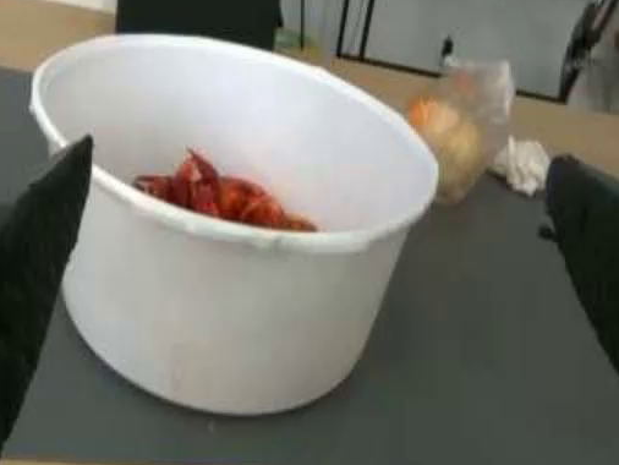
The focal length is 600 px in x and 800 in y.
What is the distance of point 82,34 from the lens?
698 millimetres

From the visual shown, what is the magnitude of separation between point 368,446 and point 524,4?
3.367m

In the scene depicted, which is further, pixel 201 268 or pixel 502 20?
pixel 502 20

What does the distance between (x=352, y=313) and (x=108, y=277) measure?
12.0cm

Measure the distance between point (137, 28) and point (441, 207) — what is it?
39.5 centimetres

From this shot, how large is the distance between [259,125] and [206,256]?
192mm

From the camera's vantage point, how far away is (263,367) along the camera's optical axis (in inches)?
11.45

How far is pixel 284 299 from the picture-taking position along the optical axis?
269mm

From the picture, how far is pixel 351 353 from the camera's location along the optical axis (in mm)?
332

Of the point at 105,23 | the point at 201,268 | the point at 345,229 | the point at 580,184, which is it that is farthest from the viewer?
the point at 105,23

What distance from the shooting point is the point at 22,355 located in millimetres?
99

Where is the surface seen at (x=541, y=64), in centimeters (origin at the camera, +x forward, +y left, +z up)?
(346.5, -133.2, 73.3)

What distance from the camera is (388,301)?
42.0 cm

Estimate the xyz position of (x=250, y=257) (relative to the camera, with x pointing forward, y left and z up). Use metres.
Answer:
(0.253, 0.026, -0.008)

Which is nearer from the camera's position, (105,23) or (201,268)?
(201,268)

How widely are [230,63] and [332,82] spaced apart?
0.246ft

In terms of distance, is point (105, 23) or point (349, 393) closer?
point (349, 393)

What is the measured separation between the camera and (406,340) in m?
0.393

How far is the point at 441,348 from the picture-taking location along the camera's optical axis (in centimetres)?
39.8

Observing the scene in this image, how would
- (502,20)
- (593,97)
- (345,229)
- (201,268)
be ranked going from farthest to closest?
(502,20) → (593,97) → (345,229) → (201,268)

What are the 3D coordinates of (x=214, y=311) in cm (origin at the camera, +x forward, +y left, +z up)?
(26.7, 4.3, -2.6)

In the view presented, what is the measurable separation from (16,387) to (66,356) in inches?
8.92

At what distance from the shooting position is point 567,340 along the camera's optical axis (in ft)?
1.436
